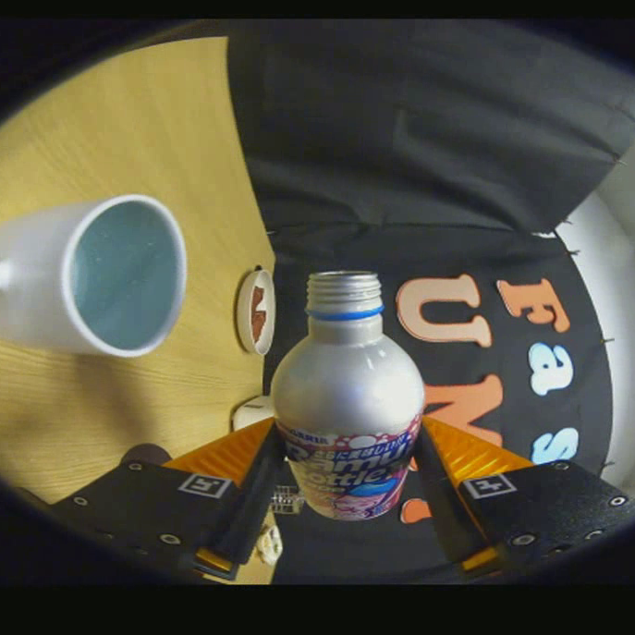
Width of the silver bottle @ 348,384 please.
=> 6.0cm
